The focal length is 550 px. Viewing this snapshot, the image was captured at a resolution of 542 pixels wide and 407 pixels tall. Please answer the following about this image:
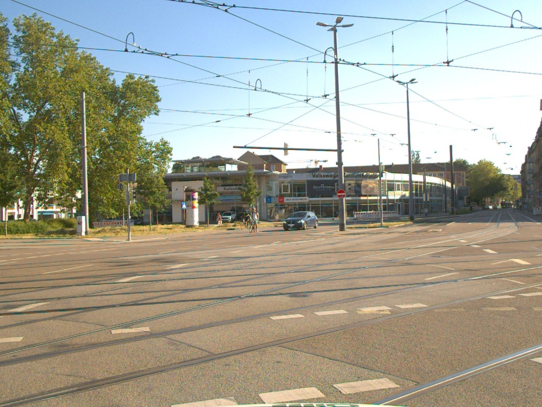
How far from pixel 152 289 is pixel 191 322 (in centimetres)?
379

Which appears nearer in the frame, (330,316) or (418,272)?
(330,316)

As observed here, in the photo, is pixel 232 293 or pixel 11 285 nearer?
pixel 232 293

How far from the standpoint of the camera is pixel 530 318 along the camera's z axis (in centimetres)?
723

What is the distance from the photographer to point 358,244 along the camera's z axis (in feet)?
78.9

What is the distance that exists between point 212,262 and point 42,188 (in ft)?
151

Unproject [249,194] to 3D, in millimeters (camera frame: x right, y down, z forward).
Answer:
(-2724, -1055, 68369)

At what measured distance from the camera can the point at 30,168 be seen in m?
54.7

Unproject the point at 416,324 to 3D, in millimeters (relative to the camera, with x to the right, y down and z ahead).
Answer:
(1921, 1520, 7171)

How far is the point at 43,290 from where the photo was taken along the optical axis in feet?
39.3

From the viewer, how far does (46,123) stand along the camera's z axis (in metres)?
55.2

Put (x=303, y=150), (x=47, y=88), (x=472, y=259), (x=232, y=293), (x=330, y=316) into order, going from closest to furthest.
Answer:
(x=330, y=316) < (x=232, y=293) < (x=472, y=259) < (x=303, y=150) < (x=47, y=88)

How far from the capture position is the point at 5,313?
29.8 ft

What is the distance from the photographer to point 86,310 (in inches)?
369

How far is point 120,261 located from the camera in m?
19.2

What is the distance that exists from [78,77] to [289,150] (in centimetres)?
2938

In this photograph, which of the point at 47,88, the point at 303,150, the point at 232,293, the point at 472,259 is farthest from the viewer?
the point at 47,88

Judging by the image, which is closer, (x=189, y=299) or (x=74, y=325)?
(x=74, y=325)

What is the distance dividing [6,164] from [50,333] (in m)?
36.9

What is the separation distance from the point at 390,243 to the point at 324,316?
1665 cm

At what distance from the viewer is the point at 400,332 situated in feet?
21.8

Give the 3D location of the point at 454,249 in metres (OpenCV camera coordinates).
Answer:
(6.54, 1.56, 19.31)

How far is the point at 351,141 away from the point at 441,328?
104ft
